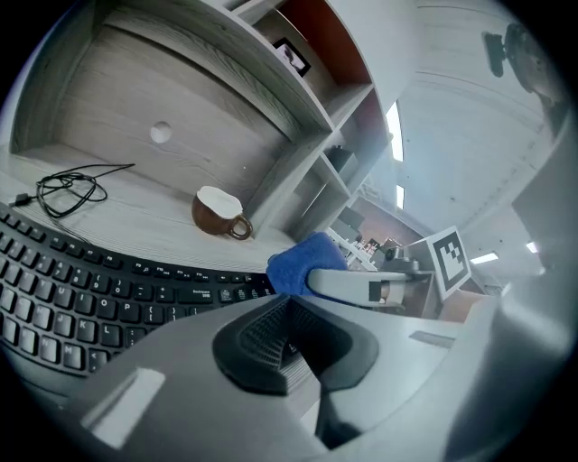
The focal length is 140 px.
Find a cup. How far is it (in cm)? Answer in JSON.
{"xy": [218, 210], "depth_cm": 22.5}
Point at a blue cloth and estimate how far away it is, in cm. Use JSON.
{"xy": [318, 253], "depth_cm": 16.1}
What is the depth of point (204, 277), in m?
0.131
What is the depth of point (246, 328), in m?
0.062
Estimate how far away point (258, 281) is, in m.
0.187
